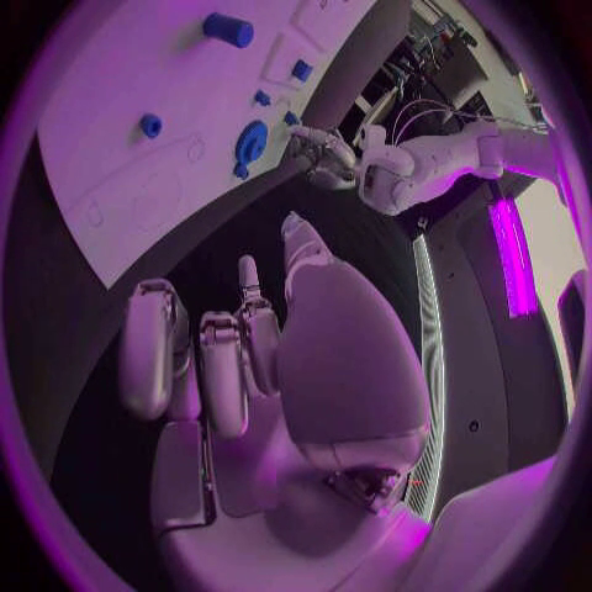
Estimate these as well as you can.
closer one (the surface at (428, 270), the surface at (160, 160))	the surface at (160, 160)
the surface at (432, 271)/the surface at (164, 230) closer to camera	the surface at (164, 230)
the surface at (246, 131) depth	0.181 metres
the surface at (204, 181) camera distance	0.190 metres
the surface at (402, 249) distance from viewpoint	1.771 metres
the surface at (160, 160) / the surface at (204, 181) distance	0.084 metres
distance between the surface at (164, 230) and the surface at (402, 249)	2.259 metres
